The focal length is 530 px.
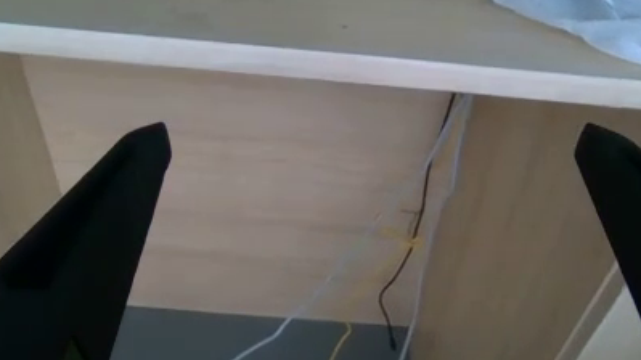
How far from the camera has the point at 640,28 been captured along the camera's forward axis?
0.299 meters

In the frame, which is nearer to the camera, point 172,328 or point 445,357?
point 445,357

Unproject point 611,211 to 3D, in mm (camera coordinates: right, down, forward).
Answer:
(63, 7, 112)

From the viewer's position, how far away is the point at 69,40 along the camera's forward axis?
0.987 feet

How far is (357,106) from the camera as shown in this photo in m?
0.846

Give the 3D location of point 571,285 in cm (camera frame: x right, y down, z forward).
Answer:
(23.3, 9.9, 48.9)

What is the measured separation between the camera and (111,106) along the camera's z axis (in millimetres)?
865

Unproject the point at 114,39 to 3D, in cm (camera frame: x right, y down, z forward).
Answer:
(-11.8, -8.0, 29.8)

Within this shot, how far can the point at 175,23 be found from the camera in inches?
12.33

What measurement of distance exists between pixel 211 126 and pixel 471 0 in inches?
23.38

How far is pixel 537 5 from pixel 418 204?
64.4 cm

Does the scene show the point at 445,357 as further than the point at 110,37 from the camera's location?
Yes

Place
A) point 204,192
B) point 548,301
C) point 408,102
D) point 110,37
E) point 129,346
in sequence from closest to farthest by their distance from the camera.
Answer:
point 110,37 → point 548,301 → point 408,102 → point 204,192 → point 129,346

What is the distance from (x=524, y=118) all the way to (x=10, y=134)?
2.468 feet

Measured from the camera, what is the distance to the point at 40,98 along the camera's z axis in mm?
861

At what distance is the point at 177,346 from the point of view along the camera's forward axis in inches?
45.48

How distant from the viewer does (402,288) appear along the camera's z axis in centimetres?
110.8

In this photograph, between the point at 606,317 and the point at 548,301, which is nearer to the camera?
the point at 606,317

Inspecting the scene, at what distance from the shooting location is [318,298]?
115.9 centimetres

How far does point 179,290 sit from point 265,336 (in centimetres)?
22.1

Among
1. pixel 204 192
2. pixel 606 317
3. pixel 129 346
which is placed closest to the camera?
pixel 606 317

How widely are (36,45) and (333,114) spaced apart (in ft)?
1.923

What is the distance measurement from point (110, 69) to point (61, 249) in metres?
0.812
